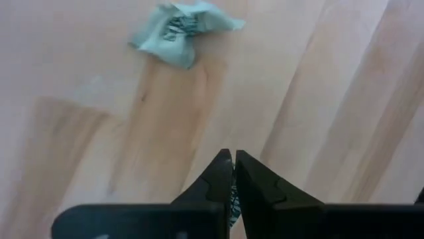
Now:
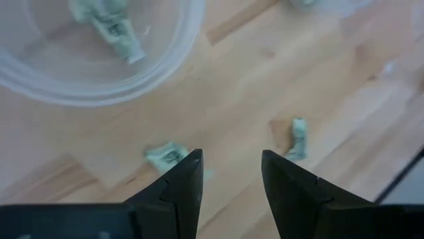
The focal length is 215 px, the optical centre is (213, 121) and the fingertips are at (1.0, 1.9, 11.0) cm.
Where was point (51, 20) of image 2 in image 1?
out of view
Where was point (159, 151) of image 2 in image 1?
[146, 30]
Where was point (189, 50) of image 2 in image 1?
out of view
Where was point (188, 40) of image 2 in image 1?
out of view
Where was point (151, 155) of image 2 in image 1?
[142, 43]
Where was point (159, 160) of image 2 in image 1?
[157, 42]
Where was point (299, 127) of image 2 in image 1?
out of view
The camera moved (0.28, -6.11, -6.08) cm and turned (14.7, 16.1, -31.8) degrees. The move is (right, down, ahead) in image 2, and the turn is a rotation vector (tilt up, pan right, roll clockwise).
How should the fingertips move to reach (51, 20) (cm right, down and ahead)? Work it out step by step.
In image 1: out of view, so can't triangulate
Depth by eye ≈ 12.7 cm
Right of the camera = (x - centre x) · depth / focal length = (51 - 213) · 12.7 / 215 = -9.6 cm
Down from the camera = (y - centre y) · depth / focal length = (20 - 121) · 12.7 / 215 = -6.0 cm
Offset = (right, down, depth) - fingertips = (-9.6, -6.0, 12.7) - (1.0, 1.9, 11.0) = (-10.6, -7.9, 1.7) cm
Between the fingers? no
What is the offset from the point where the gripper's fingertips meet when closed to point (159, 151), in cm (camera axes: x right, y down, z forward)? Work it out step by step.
In image 1: (146, 30)
Lens distortion: small
With the camera's turn undone = (146, 30) rotated by (-14.7, -16.1, 31.8) degrees = (132, 45)
Parallax in y = 45 - 151 = -106 px
Pixels from centre = 45 - 121 = -76 px
Depth = (focal length · move down - pixels from centre · move ahead) / parallax = (215 · (-6.11) - (-76) · (-6.08)) / (-106) = (-1313.65 - 462.08) / (-106) = -1775.73 / (-106) = 16.8 cm
Right of the camera = (x - centre x) · depth / focal length = (159 - 213) · 16.8 / 215 = -4.2 cm
Down from the camera = (y - centre y) · depth / focal length = (151 - 121) · 16.8 / 215 = 2.3 cm
Offset = (right, down, depth) - fingertips = (-4.2, 2.3, 16.8) - (1.0, 1.9, 11.0) = (-5.2, 0.4, 5.8) cm
Between the fingers? no
